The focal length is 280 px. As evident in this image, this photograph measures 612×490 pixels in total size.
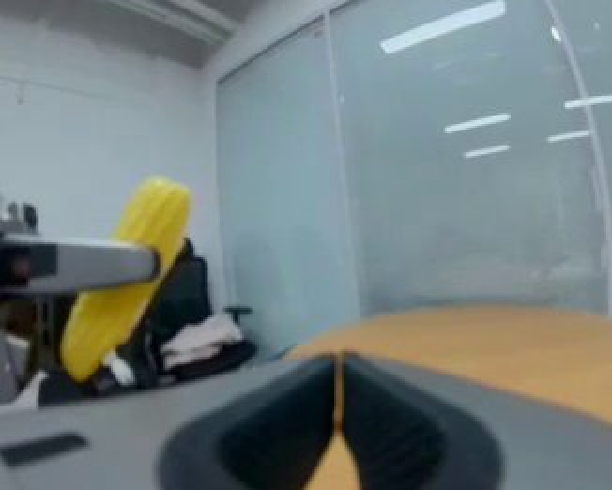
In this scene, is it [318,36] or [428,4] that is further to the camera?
[318,36]

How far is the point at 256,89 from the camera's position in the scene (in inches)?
68.39

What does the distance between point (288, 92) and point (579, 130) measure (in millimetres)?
1489

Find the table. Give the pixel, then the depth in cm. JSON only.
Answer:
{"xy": [556, 355], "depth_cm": 50.4}

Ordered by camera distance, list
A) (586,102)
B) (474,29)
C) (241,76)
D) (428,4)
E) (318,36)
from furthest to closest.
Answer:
(241,76)
(318,36)
(428,4)
(474,29)
(586,102)

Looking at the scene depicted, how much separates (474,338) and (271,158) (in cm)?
144.8

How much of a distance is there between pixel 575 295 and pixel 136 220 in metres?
1.269

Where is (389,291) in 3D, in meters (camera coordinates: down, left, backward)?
(0.223, -0.385, -1.278)

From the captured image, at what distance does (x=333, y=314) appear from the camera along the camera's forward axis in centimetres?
150.5

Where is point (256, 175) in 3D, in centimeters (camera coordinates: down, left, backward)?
(-44.5, 32.6, -178.9)

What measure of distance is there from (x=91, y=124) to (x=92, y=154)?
216 millimetres

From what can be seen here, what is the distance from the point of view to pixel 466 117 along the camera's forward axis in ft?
3.194

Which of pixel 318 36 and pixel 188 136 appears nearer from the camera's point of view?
pixel 318 36

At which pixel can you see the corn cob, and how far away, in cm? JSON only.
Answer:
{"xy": [154, 218], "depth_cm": 18.7}

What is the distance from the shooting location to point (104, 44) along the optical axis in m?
1.592

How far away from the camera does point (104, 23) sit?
157.0 centimetres

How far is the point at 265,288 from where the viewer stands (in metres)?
1.829

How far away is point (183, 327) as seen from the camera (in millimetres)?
1790

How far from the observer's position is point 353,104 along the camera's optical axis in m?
1.299
